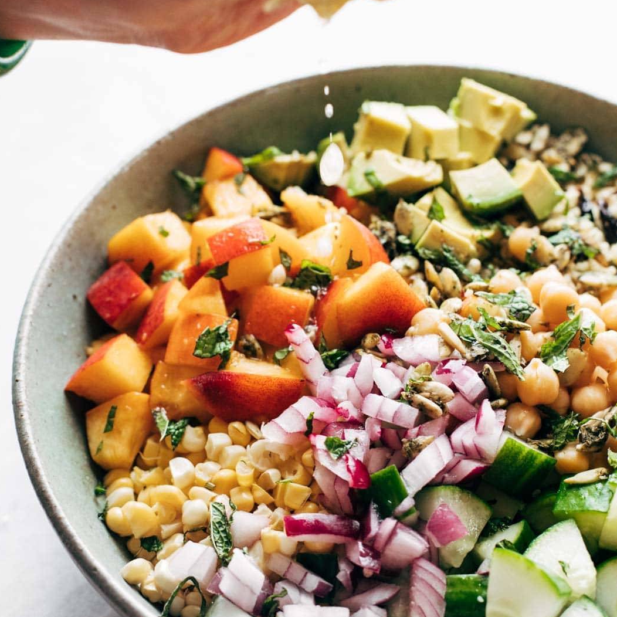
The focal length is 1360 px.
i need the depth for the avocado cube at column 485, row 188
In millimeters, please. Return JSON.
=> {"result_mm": 477}
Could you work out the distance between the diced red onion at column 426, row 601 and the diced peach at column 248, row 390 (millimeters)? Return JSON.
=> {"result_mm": 87}
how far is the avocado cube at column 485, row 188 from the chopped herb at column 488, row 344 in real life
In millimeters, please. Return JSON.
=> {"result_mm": 81}
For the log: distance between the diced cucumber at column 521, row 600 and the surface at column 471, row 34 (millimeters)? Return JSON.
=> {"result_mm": 334}
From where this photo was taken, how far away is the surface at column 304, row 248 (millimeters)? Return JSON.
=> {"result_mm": 459}
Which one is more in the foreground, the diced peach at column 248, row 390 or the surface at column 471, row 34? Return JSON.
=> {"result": "diced peach at column 248, row 390"}
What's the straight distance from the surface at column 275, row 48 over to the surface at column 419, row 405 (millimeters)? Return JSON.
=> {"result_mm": 270}
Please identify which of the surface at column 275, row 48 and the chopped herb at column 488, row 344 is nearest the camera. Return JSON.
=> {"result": "chopped herb at column 488, row 344"}
